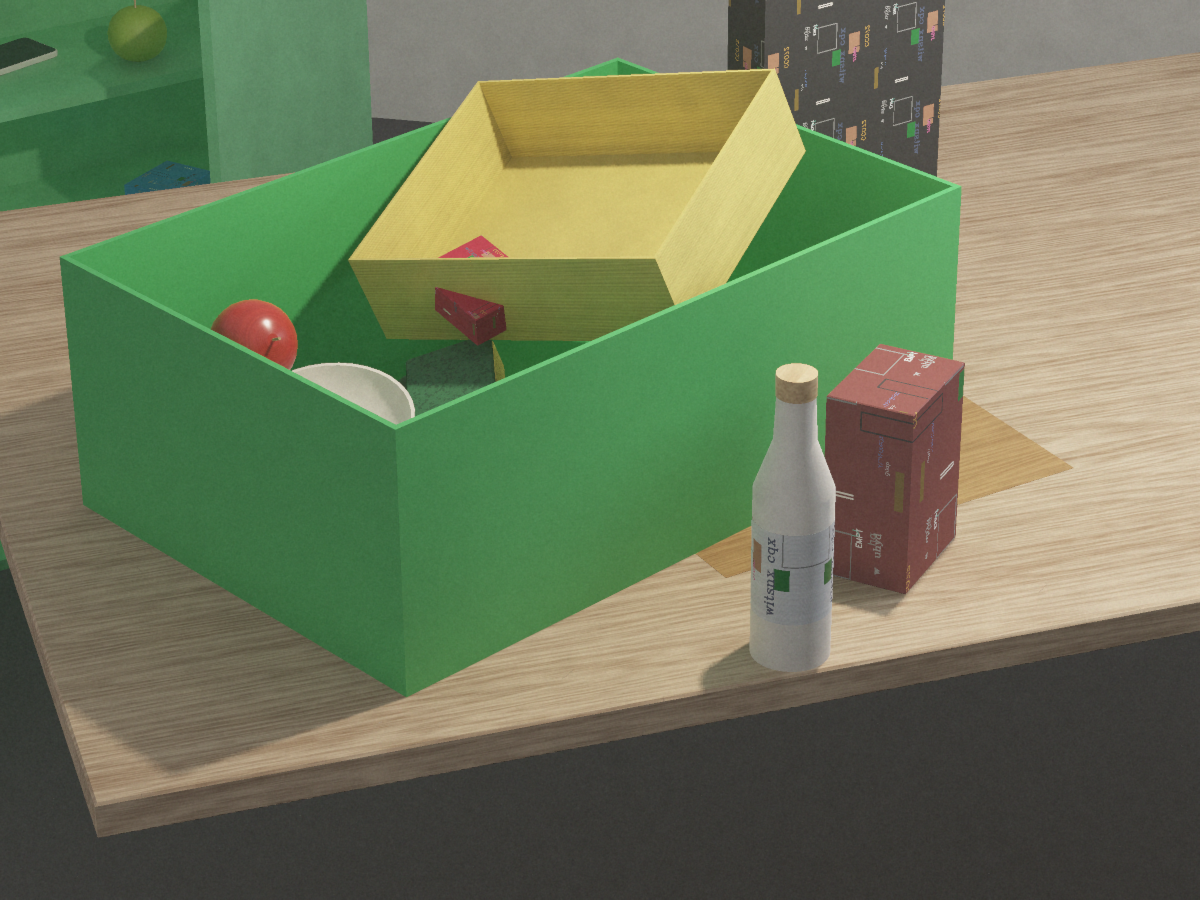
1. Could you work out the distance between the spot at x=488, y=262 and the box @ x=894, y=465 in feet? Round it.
1
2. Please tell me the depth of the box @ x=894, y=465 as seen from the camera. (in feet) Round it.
8
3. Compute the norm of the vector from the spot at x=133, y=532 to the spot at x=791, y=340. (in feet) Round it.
2
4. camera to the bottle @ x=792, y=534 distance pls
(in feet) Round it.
7
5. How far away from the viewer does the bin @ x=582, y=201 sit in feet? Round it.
9
